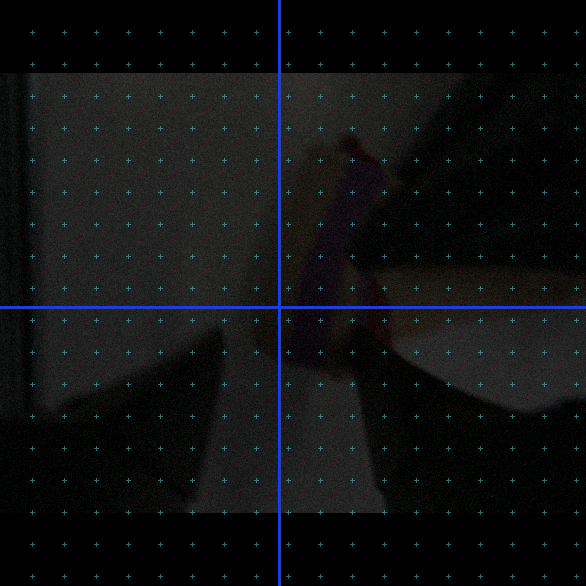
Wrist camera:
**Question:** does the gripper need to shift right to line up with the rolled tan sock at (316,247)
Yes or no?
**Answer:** Yes.

